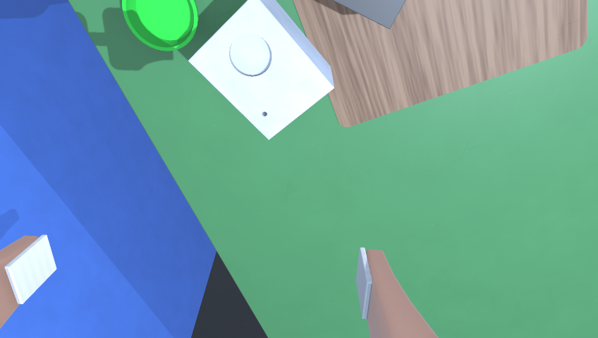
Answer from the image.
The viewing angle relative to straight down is 32 degrees.
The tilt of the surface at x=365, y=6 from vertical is 90 degrees.
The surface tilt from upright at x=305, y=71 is 90 degrees.
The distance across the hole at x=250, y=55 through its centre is 0.03 m.
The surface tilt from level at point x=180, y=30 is 0 degrees.
